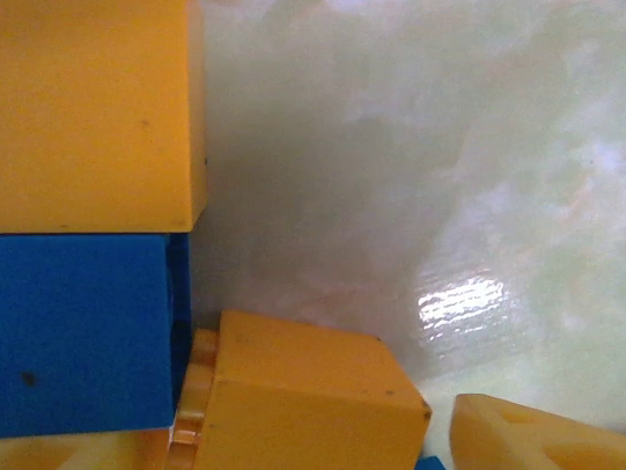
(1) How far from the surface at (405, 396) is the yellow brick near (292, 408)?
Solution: 0.021 m
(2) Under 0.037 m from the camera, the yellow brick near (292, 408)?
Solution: no
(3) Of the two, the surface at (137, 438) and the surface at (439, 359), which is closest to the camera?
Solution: the surface at (137, 438)
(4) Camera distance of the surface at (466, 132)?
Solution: 0.103 m
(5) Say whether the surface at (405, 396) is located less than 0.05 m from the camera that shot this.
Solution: no
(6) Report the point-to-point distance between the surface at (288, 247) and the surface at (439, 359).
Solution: 0.048 m
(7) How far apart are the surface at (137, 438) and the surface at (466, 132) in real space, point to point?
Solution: 0.090 m
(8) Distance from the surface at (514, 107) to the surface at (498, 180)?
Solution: 0.016 m
